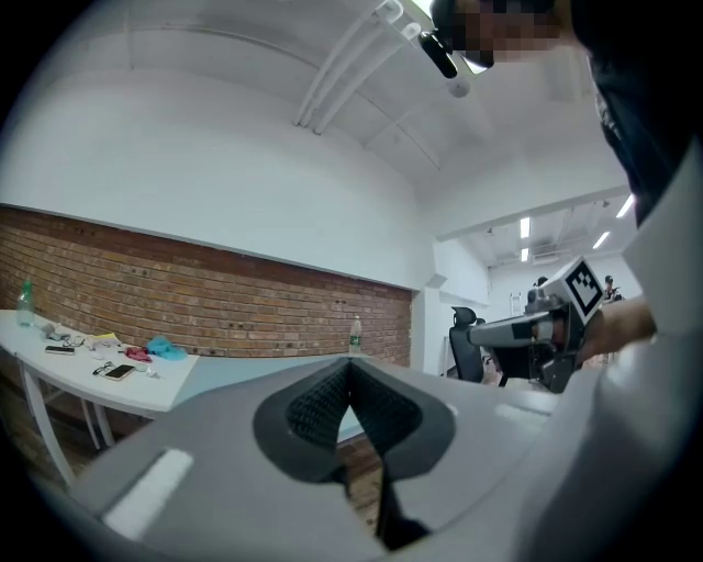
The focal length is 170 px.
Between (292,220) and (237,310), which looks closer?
(237,310)

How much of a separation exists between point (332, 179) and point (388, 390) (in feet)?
5.084

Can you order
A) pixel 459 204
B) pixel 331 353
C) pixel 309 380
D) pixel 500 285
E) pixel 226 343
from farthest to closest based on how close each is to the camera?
pixel 500 285 → pixel 459 204 → pixel 331 353 → pixel 226 343 → pixel 309 380

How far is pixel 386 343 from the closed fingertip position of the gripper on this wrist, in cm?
163.7

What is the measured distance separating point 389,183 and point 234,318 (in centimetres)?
207.5

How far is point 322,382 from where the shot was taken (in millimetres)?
83

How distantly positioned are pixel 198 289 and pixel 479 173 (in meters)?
2.804

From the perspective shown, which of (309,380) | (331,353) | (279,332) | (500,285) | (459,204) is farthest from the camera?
(500,285)

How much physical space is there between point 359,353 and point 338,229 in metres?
0.978

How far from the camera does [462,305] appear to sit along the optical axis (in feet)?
10.340

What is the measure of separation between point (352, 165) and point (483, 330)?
5.956 feet

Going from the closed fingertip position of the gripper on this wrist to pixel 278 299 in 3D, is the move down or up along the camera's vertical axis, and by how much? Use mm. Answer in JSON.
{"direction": "down", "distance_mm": 56}

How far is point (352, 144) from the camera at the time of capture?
5.039ft

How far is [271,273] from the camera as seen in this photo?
1.041 meters

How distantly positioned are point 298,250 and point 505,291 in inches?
250.71

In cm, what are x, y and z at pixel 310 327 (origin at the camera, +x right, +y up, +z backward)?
(-29.1, -32.5, -115.7)

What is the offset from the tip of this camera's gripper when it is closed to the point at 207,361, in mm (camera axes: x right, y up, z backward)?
(-768, -366, -557)

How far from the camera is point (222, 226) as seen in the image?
2.519 ft

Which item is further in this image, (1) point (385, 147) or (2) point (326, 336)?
(1) point (385, 147)

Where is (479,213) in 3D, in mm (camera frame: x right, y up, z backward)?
(1388, 749, -1455)

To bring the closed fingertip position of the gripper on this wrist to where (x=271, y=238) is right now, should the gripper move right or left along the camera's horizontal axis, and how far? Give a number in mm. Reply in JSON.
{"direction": "left", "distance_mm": 489}

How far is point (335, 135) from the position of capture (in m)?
1.400

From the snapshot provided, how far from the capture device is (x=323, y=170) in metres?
1.243

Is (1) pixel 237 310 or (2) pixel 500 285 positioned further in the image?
(2) pixel 500 285

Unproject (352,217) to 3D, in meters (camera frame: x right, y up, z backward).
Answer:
(0.011, 0.554, -1.360)

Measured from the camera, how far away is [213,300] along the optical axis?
0.805 metres

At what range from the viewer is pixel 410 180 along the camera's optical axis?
7.094 ft
